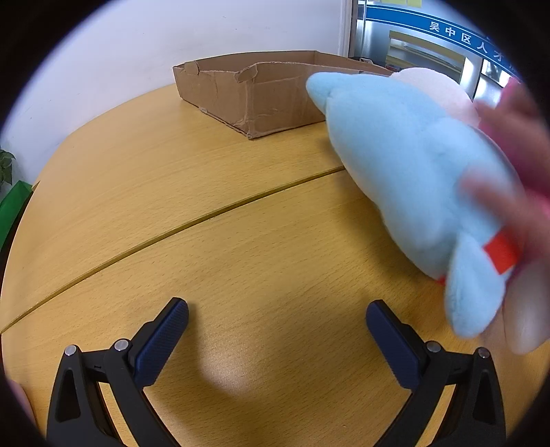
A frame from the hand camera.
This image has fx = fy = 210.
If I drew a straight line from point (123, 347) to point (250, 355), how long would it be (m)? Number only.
0.074

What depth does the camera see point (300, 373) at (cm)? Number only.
10.5

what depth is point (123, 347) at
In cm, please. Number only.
6.2

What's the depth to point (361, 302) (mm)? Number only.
131

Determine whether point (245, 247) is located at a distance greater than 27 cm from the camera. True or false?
false

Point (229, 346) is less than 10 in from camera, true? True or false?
true

